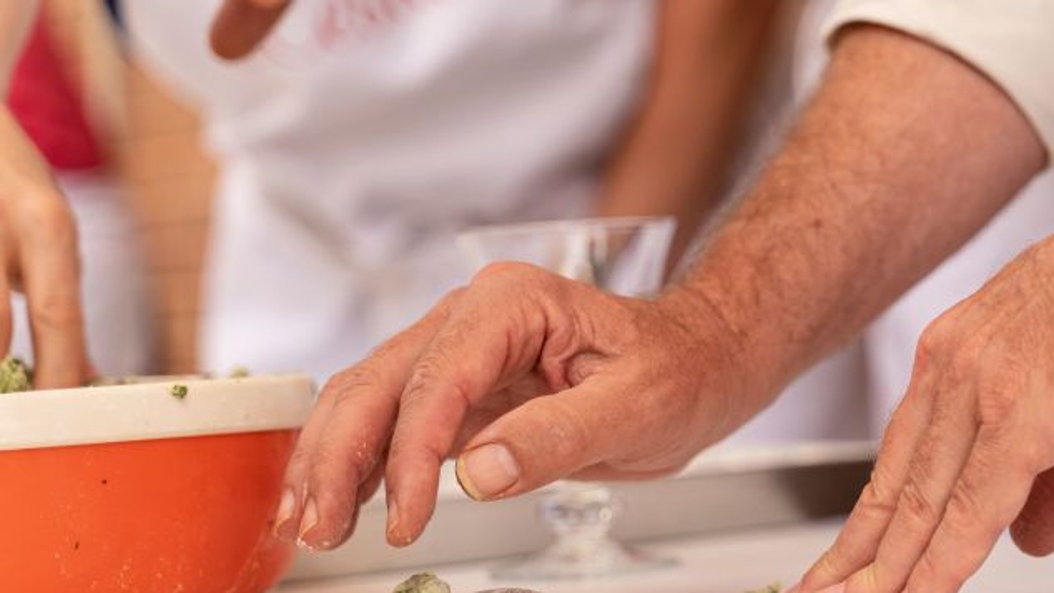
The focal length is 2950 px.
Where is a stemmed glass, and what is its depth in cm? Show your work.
Location: (615, 274)
Opposite edges: (579, 577), (582, 221)
Size in the image = √((582 - 579)² + (577 - 221)²) = 356 px
True size ≈ 13.7 cm
Distance = focal length × true size / size in the image = 2950 × 13.7 / 356 = 113.5 cm
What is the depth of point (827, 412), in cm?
173.4
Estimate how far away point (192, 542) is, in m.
0.97
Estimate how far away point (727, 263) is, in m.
1.08
